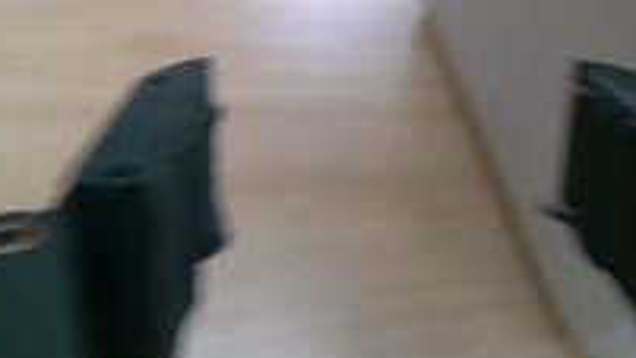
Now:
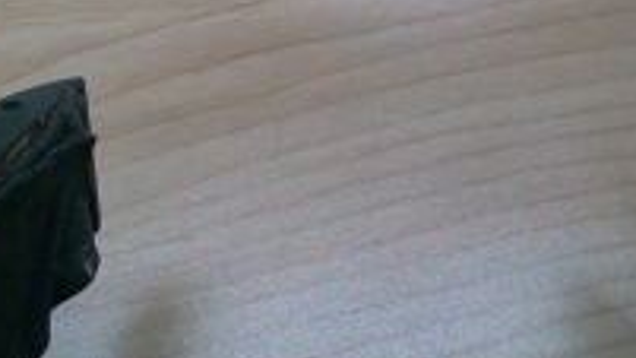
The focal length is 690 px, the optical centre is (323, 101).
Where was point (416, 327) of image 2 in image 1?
out of view
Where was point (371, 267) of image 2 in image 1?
out of view
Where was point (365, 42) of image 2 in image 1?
hidden
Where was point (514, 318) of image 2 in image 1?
out of view
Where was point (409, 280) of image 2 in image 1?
out of view
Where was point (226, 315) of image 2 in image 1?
out of view
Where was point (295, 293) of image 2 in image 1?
out of view
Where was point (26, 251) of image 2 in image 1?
on the gripper
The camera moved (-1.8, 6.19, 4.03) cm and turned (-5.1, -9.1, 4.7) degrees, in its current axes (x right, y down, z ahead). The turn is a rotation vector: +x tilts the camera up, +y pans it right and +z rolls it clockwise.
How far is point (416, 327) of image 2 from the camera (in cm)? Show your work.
In image 1: out of view, so can't triangulate
Depth ≈ 10.9 cm
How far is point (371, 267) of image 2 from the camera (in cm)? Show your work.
In image 1: out of view, so can't triangulate
Depth ≈ 11.5 cm
